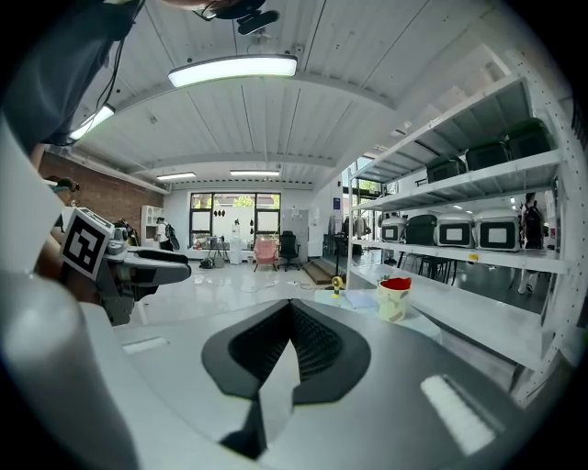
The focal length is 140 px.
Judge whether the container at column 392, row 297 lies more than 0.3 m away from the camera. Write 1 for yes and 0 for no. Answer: 1
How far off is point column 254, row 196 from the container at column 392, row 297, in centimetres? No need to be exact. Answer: 500 cm
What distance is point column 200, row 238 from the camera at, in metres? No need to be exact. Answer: 4.54 m
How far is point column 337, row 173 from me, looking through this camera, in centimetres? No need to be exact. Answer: 331 cm
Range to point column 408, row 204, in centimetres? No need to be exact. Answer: 129 cm
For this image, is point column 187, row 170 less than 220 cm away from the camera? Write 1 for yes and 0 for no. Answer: 0
